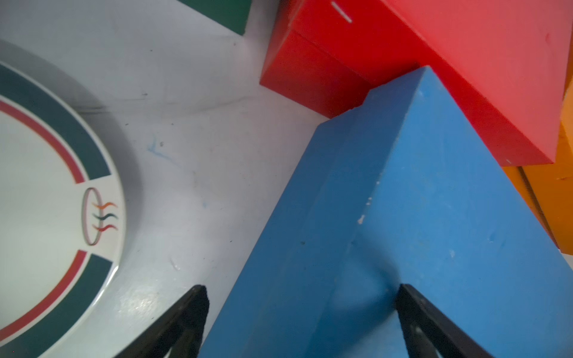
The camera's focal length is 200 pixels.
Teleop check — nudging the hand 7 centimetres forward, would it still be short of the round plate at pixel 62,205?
nope
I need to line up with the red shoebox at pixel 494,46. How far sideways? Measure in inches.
right 5.2 inches
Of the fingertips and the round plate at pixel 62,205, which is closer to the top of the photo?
the round plate at pixel 62,205
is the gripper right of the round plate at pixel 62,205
yep
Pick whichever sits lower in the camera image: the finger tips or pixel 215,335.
pixel 215,335
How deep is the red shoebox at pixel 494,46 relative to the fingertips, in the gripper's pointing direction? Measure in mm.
about 90 millimetres
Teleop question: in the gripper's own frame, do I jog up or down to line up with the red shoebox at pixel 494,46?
up
